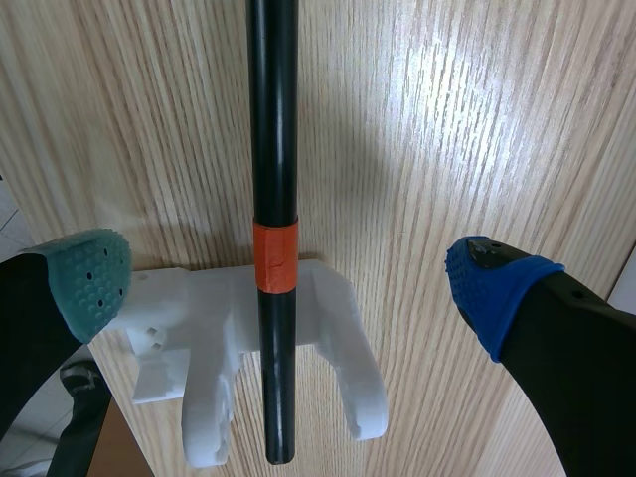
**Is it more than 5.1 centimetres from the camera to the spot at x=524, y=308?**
yes

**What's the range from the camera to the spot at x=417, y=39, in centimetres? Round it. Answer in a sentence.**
The z-distance from the camera to the spot at x=417, y=39 is 11 centimetres.

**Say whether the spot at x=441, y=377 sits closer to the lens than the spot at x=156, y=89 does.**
no

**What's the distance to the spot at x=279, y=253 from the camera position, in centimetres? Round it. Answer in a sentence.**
By my estimate, the spot at x=279, y=253 is 10 centimetres from the camera.

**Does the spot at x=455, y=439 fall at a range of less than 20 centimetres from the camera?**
no

